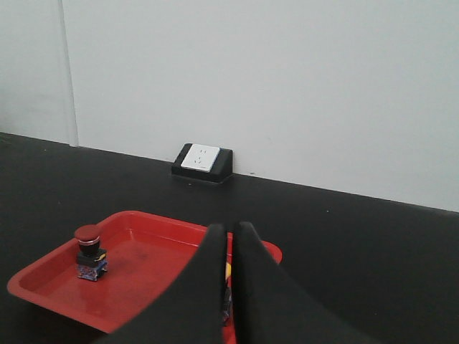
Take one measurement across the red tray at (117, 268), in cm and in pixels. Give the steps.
Physical size ≈ 26.2 cm
Endpoints: (52, 310), (190, 223)
Size in the image = √((190 - 52)² + (310 - 223)²) = 163 px
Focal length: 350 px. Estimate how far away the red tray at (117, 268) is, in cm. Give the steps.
Distance from the camera = focal length · physical size / size in the image = 350 · 26.2 / 163 = 56.3 cm
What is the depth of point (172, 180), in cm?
93.9
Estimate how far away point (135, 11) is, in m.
0.979
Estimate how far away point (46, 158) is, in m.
1.074
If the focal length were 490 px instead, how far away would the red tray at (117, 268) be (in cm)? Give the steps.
Distance from the camera = focal length · physical size / size in the image = 490 · 26.2 / 163 = 78.8 cm
